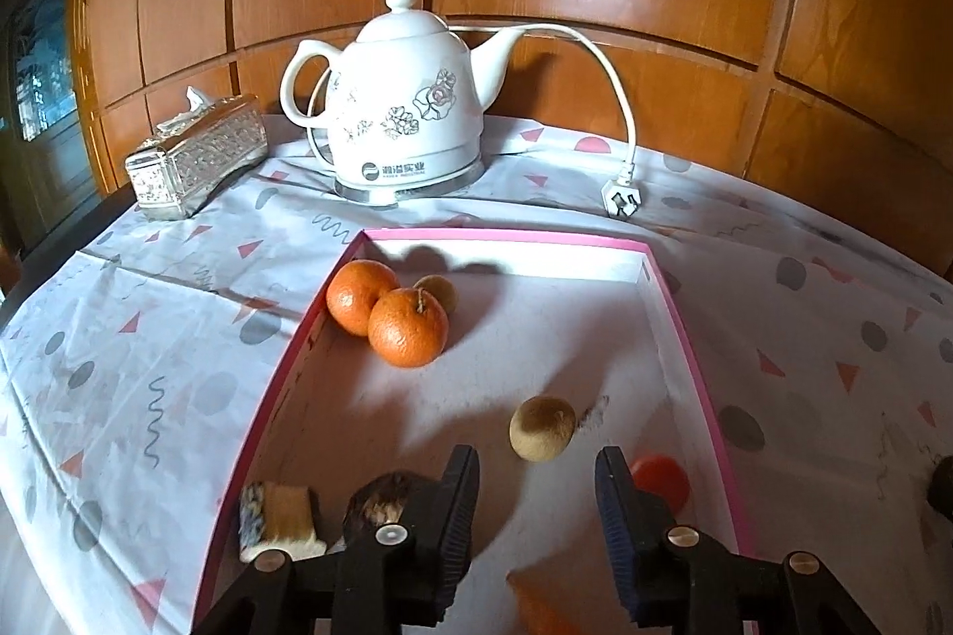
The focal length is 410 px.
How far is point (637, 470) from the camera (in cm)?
14.7
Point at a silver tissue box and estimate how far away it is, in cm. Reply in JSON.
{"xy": [210, 156], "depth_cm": 32.3}
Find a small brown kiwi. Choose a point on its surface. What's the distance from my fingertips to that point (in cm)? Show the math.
Where the fingertips would meet: at (534, 454), depth ≈ 13.1 cm
Small brown kiwi: at (543, 423), depth ≈ 15.4 cm
Forward = object depth - fingertip depth = 15.4 - 13.1 = 2.3 cm
Right of the fingertips ≈ 0.4 cm
Down from the fingertips ≈ -0.6 cm
Total distance = √(forward² + right² + down²) = √(2.3² + 0.4² + (-0.6)²) = 2.4 cm
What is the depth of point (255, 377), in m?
0.19
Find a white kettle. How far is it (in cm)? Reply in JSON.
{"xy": [409, 95], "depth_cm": 26.8}
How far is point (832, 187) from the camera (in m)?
0.37
